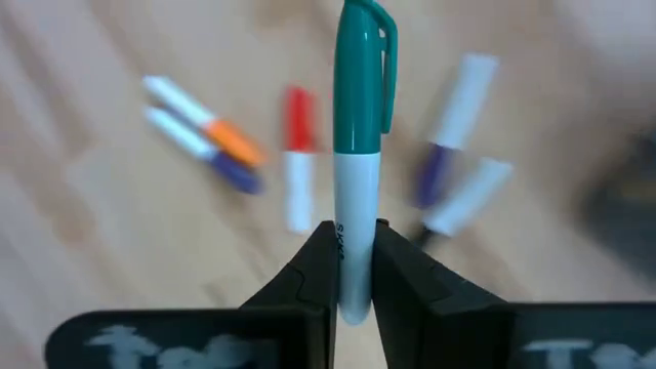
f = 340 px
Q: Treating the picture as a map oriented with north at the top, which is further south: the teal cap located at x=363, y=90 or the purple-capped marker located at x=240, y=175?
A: the purple-capped marker
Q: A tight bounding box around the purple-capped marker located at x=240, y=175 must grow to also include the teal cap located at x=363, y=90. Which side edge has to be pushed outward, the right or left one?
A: right
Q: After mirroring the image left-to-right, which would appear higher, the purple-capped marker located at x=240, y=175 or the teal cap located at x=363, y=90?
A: the teal cap
